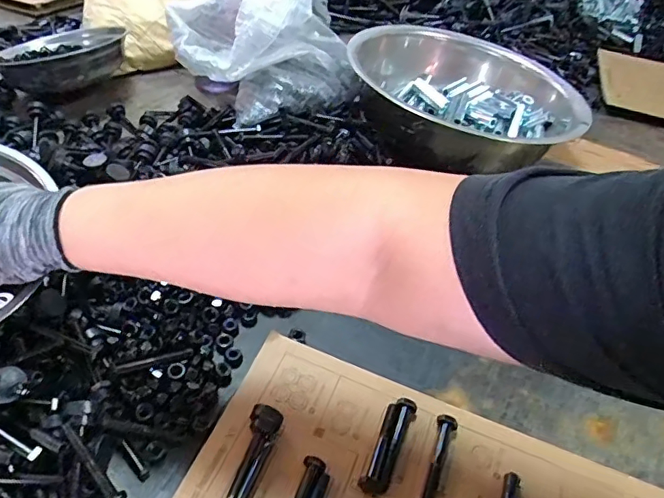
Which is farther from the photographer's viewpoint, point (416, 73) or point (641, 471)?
point (416, 73)

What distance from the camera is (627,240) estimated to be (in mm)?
237

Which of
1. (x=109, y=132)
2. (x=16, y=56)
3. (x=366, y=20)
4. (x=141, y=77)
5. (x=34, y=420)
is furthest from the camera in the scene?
(x=366, y=20)

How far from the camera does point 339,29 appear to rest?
1180 mm

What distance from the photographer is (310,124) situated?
2.200 feet

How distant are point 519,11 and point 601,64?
0.229 m

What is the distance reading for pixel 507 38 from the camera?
101.0 cm

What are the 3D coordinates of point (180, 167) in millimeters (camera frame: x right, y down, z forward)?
(-181, -98, 601)

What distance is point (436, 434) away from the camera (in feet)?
1.448

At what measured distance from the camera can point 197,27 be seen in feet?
2.358

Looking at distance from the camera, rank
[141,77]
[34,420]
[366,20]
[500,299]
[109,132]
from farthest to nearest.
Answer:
[366,20] > [141,77] > [109,132] > [34,420] > [500,299]

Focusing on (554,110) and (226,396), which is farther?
(554,110)

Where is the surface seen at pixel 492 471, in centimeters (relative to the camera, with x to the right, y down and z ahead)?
(12.7, 17.7, 42.8)

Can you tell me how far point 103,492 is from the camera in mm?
375

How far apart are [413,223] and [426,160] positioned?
447 millimetres

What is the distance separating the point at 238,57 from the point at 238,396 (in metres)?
0.440

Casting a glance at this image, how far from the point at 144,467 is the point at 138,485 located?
12 mm

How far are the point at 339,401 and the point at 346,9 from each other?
3.497ft

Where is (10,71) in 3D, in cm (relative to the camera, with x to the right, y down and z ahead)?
(-48.8, -26.9, 74.2)

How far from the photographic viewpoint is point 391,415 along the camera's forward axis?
0.447m

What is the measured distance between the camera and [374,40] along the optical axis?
808 mm

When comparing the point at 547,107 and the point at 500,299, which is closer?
the point at 500,299

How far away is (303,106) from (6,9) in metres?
0.828
